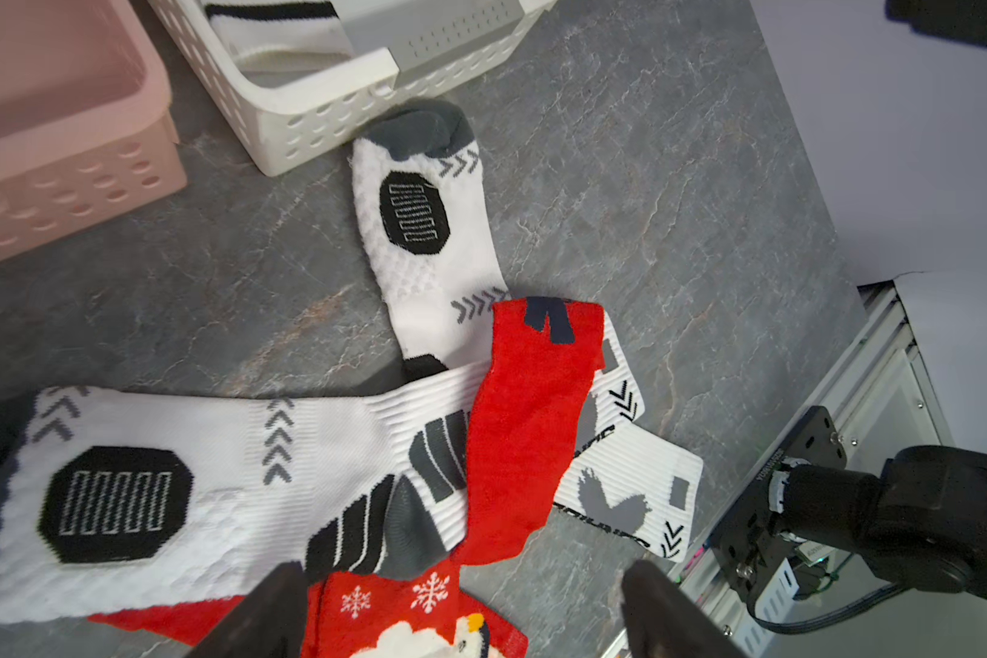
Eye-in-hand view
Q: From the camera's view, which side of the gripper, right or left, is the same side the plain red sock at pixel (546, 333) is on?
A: right
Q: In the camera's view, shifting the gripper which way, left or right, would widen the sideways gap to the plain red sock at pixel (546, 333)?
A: left
